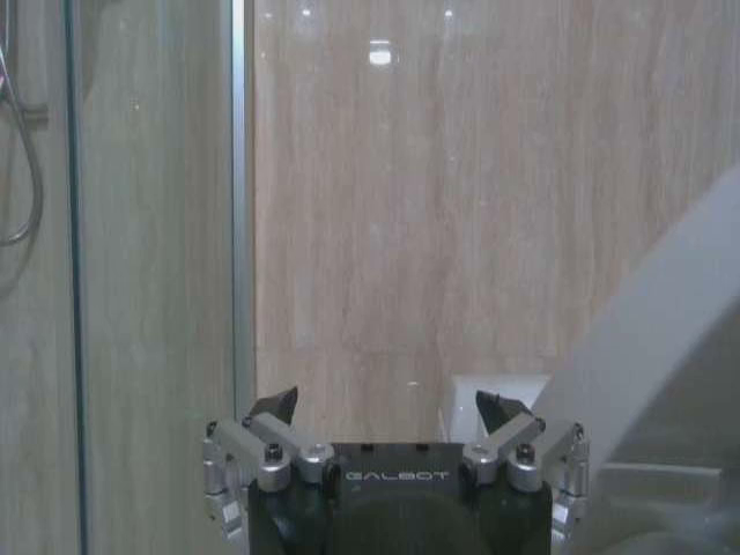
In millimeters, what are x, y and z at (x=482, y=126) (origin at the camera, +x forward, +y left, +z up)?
(727, -214, 234)

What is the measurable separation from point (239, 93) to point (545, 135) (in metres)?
0.585

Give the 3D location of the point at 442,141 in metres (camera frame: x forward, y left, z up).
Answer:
(0.732, -0.136, 0.213)

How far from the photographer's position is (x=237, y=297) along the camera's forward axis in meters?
0.706

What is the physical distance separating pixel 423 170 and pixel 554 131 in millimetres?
258

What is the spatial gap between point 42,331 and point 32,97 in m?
0.356

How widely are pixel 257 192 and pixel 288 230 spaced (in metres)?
0.083

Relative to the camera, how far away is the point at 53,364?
0.765m

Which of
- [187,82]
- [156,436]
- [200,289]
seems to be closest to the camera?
[156,436]

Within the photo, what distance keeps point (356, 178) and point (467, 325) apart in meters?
0.308

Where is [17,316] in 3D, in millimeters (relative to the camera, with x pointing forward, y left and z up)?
(771, 732, -44)

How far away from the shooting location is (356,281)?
745 mm

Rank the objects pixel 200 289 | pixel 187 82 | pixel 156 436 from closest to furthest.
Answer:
pixel 156 436, pixel 200 289, pixel 187 82

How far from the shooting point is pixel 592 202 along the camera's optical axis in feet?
2.342

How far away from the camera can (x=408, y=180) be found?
2.418ft

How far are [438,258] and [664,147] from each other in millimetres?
458

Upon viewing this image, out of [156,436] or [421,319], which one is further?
[421,319]

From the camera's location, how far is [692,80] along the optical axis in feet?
2.313

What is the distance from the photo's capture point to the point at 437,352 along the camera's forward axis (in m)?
0.735

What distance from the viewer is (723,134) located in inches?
27.63

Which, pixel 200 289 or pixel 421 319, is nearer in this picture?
pixel 200 289

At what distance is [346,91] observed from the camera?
74.3 centimetres

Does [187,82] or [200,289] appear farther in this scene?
[187,82]
